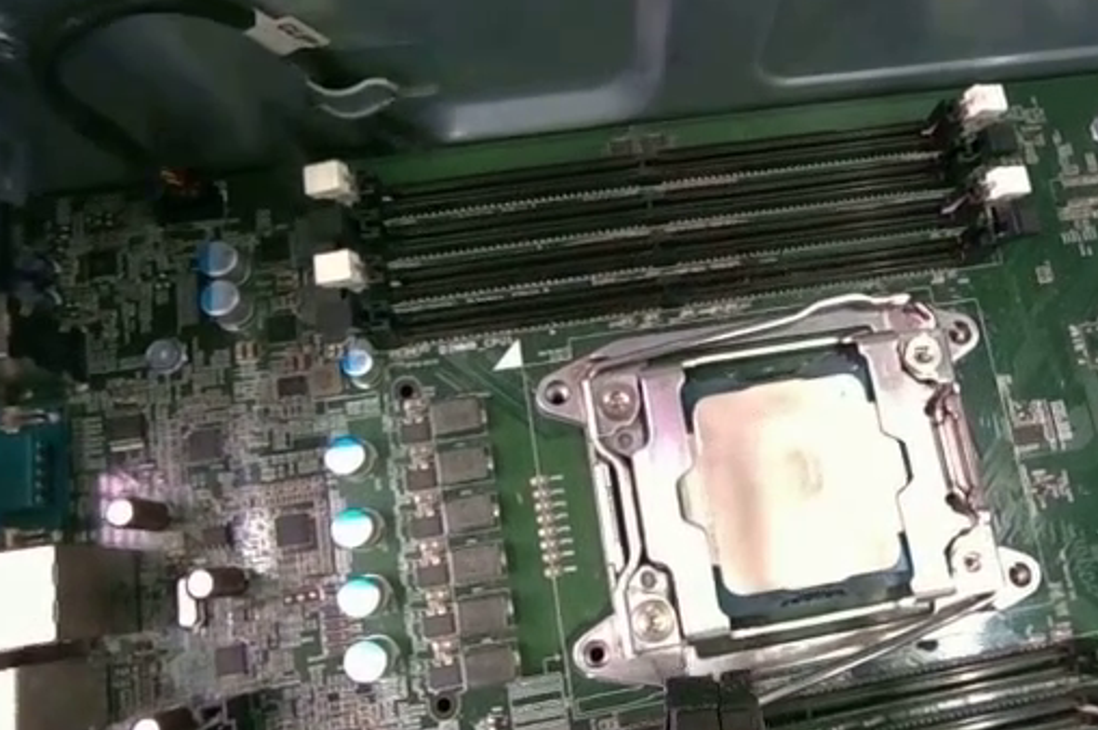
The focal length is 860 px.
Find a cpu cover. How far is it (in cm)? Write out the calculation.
Pixel: (926, 471)
Edges: (604, 538), (975, 464)
Size in pixels = √((975 − 604)² + (538 − 464)²) = 378 px
True size ≈ 8.3 cm
Depth = focal length × true size ÷ size in pixels = 860 × 8.3 ÷ 378 = 18.9 cm
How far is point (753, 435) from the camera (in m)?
0.183
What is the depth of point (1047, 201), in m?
0.210
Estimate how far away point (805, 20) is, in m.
0.181
